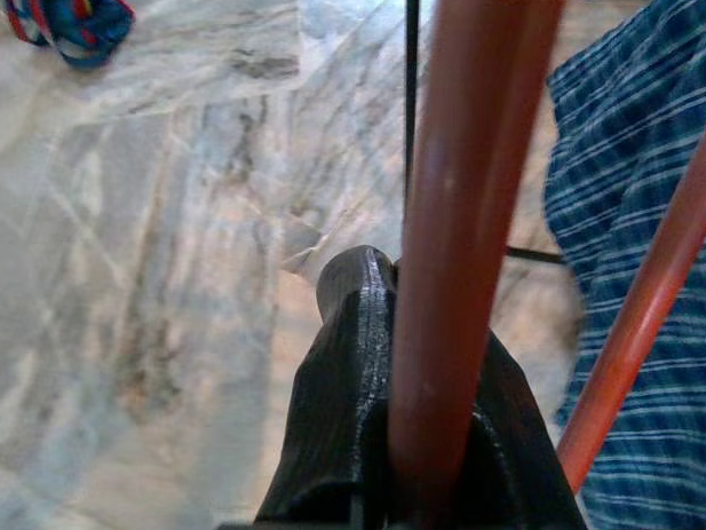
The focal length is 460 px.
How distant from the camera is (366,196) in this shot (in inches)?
34.54

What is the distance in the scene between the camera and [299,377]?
0.073 meters

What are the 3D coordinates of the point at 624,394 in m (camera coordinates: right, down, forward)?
(0.062, 0.030, 0.106)

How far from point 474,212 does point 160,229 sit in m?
0.971

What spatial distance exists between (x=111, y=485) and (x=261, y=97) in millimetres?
801

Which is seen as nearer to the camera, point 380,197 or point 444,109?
point 444,109

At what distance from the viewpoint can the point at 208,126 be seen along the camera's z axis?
102.0 cm

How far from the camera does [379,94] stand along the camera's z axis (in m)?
0.969

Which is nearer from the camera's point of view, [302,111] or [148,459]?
[148,459]

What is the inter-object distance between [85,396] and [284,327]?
0.378m

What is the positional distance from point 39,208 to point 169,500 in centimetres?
69.5

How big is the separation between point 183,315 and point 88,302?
0.683ft

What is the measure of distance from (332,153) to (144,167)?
1.376ft

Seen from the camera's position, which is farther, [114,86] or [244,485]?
[114,86]

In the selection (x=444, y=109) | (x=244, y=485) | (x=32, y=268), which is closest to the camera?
(x=444, y=109)

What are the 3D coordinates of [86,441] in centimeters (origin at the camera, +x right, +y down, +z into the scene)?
(-45.4, 30.0, 79.4)

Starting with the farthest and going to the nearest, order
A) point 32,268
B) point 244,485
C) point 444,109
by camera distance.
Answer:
point 32,268, point 244,485, point 444,109

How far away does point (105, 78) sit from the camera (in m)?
1.150

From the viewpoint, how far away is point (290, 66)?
1049mm

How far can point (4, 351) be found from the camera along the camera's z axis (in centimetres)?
88.8

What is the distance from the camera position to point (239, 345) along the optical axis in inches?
31.76

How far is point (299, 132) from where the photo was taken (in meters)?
0.969

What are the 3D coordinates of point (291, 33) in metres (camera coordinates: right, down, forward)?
(-0.147, -0.550, 1.092)
